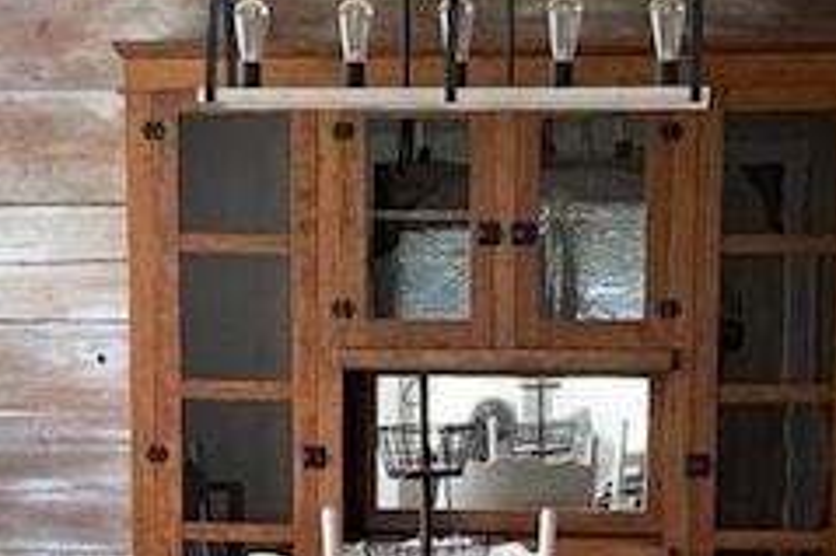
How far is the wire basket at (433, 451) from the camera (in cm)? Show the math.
Edge pixels: (376, 451), (475, 451)
Physical size ≈ 22.7 cm
Size in pixels = 475 - 376 = 99 px
Focal length ≈ 2000 px
Distance = focal length · physical size / size in pixels = 2000 · 22.7 / 99 = 458.6 cm
